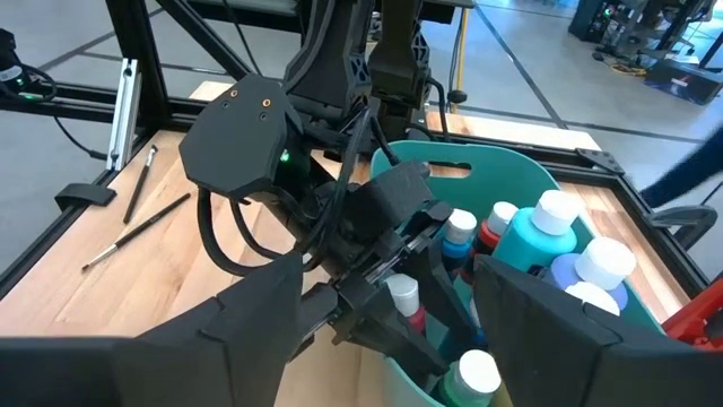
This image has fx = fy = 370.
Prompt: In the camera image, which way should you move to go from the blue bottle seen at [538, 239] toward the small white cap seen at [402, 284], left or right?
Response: Left.

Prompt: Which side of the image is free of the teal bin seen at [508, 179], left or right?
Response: Left.

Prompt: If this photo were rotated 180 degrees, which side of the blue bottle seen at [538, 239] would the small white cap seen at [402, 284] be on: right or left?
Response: Right.

